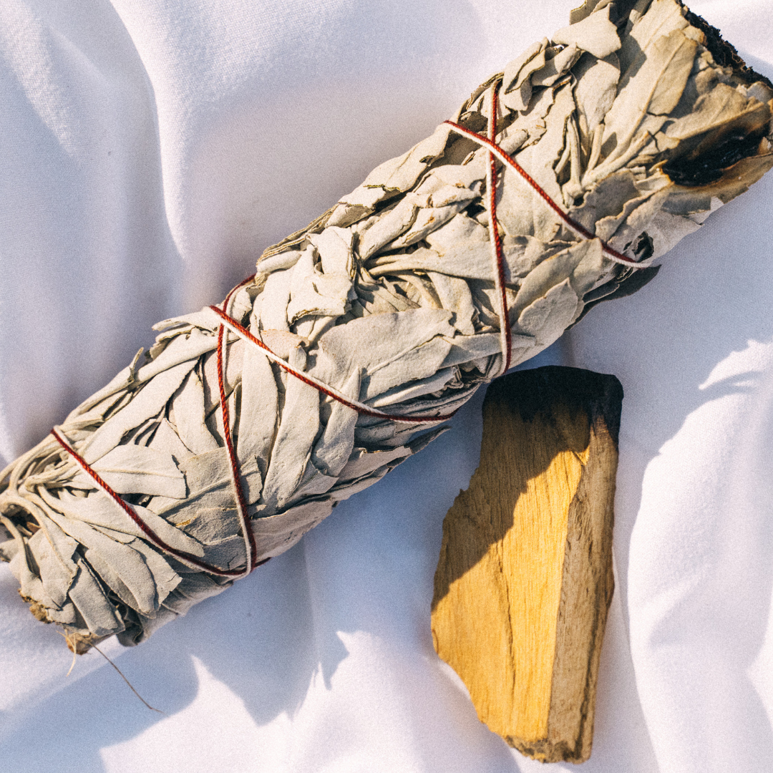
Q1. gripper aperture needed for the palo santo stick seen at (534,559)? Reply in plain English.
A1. Approximately 24 mm.

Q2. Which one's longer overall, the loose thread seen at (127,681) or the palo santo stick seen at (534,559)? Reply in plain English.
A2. Looks like the palo santo stick.

